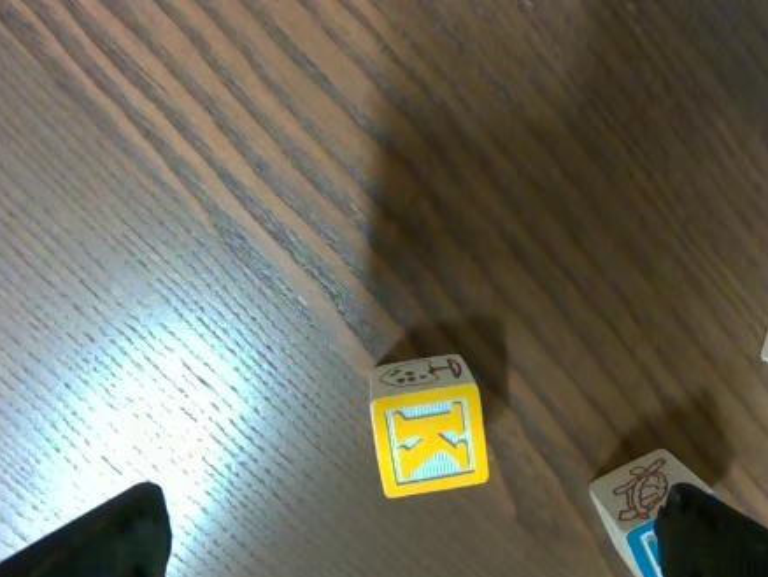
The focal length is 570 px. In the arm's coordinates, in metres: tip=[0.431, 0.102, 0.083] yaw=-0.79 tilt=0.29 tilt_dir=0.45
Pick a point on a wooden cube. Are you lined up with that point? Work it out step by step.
Wooden cube: at (426, 411)
Where the gripper would land: (384, 402)
Offset right in the image ~ 0.011 m
Offset up in the image ~ -0.003 m
Image right, in the arm's axes = (cos(yaw), sin(yaw)) = (cos(-0.79), sin(-0.79)) = (0.704, -0.710)
Image up, in the arm's axes = (-sin(yaw), cos(yaw)) = (0.710, 0.704)
Move = offset right * image right + offset up * image up = 0.011 * (0.704, -0.710) + (-0.003) * (0.710, 0.704) = (0.006, -0.010) m
Target = tip + move = (0.431, 0.102) + (0.006, -0.010) = (0.437, 0.092) m
Distance to move = sqrt(0.006**2 + (-0.010)**2) = 0.012 m
Lined up (within 0.02 m)? 0.012 < 0.02, so yes
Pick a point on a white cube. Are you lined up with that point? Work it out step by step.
White cube: at (628, 491)
Where the gripper would land: (384, 402)
Offset right in the image ~ 0.079 m
Offset up in the image ~ -0.038 m
Image right, in the arm's axes = (cos(yaw), sin(yaw)) = (cos(-0.79), sin(-0.79)) = (0.704, -0.710)
Image up, in the arm's axes = (-sin(yaw), cos(yaw)) = (0.710, 0.704)
Move = offset right * image right + offset up * image up = 0.079 * (0.704, -0.710) + (-0.038) * (0.710, 0.704) = (0.029, -0.083) m
Target = tip + move = (0.431, 0.102) + (0.029, -0.083) = (0.460, 0.019) m
Distance to move = sqrt(0.029**2 + (-0.083)**2) = 0.088 m
Lined up (within 0.02 m)? 0.088 >= 0.02, so no
